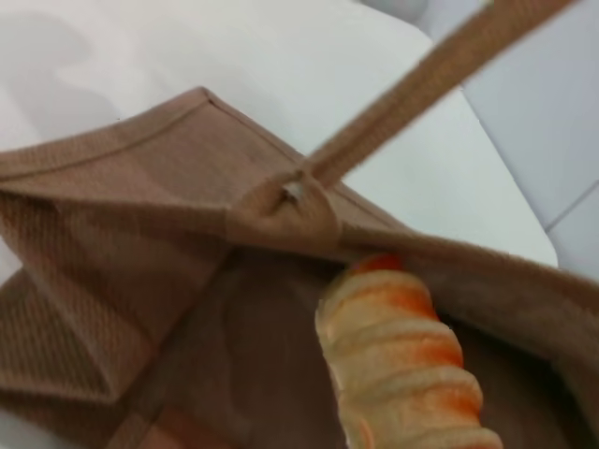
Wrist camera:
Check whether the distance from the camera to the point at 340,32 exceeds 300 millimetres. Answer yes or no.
Yes
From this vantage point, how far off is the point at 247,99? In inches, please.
17.3 inches
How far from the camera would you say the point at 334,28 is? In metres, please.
0.611 metres
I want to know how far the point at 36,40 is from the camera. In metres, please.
0.370 metres
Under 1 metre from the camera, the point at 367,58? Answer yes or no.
Yes
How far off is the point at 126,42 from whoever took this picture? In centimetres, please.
41.4 centimetres
